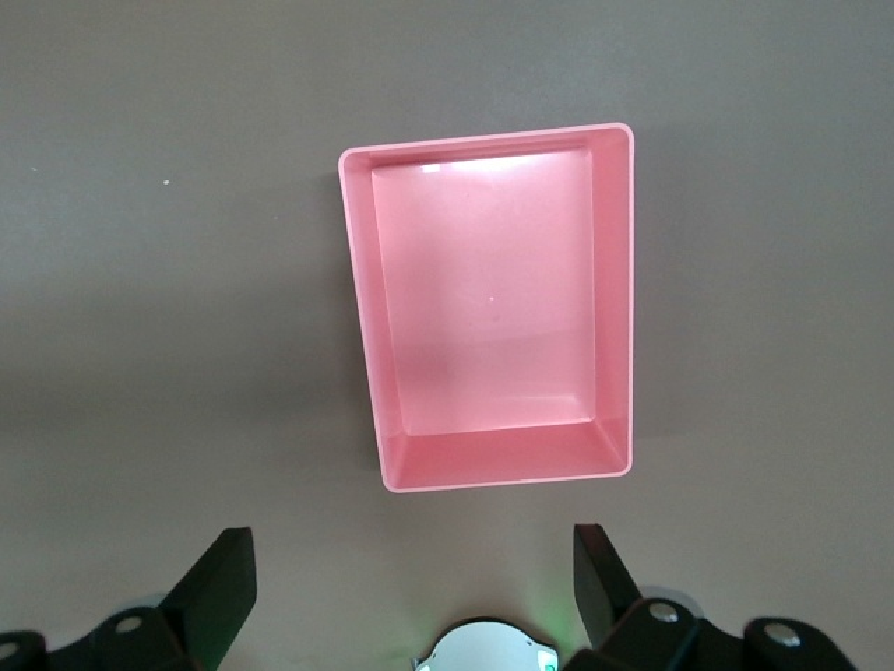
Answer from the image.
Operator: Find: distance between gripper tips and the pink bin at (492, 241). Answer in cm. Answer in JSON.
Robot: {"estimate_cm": 42.4}
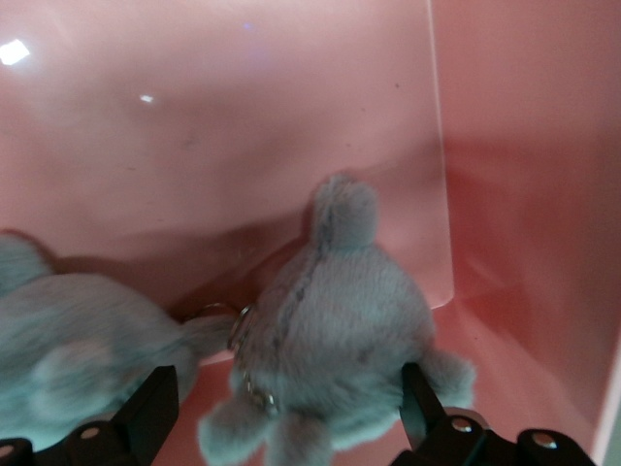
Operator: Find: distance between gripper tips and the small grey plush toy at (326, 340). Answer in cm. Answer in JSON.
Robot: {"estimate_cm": 3.1}
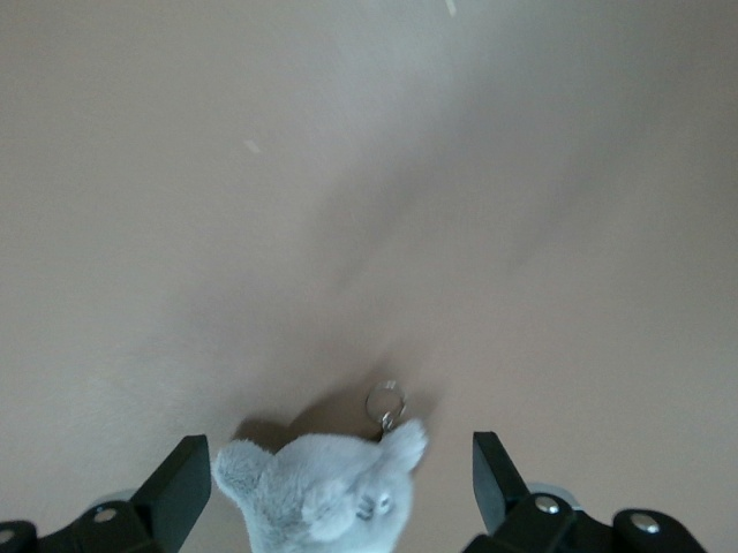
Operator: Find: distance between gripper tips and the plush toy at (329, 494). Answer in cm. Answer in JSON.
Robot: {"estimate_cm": 5.5}
